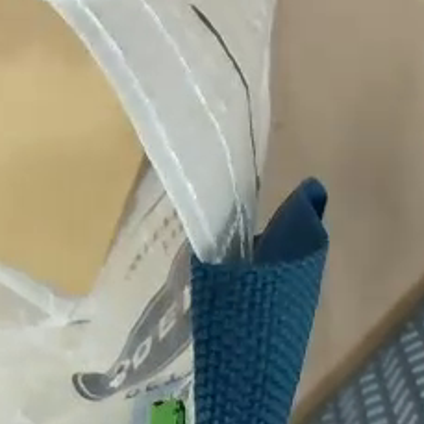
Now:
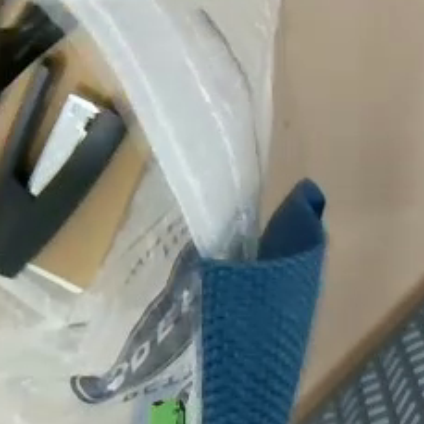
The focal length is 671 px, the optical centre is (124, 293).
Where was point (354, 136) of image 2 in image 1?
[351, 137]
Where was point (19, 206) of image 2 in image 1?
moved
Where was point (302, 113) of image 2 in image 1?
[299, 115]
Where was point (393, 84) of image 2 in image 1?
[389, 85]
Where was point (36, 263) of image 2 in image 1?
moved
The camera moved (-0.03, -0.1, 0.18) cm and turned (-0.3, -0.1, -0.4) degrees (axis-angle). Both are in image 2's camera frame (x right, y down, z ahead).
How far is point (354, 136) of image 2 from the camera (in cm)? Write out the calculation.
In image 1: (351, 137)
Lens distortion: too large to triangulate
Depth ~ 34.3 cm
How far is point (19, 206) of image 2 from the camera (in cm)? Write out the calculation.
In image 1: it moved, so can't triangulate
Depth ~ 34.7 cm
